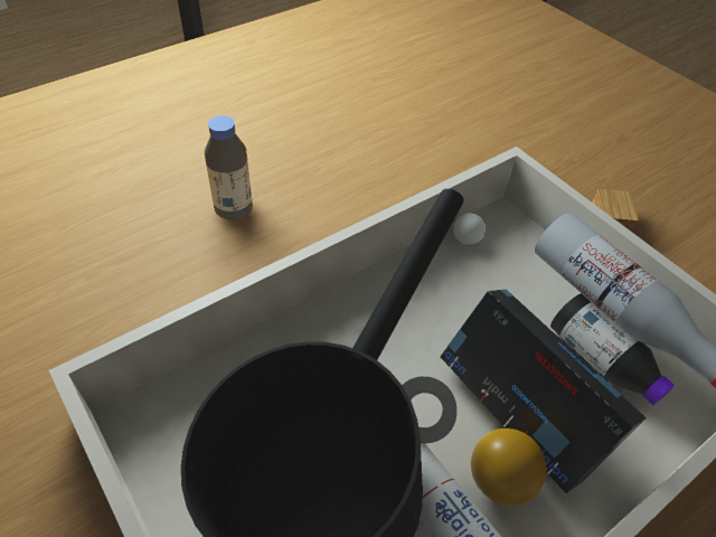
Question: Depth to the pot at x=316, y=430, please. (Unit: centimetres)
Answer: 52.9 cm.

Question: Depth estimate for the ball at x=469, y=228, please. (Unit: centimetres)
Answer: 74.2 cm.

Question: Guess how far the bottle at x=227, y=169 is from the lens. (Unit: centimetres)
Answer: 72.0 cm.

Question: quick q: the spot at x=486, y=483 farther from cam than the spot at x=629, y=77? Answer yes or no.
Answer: No.

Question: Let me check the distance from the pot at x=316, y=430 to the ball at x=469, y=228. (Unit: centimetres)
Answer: 33.4 cm.

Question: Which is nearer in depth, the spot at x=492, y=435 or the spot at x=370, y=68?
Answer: The spot at x=492, y=435.

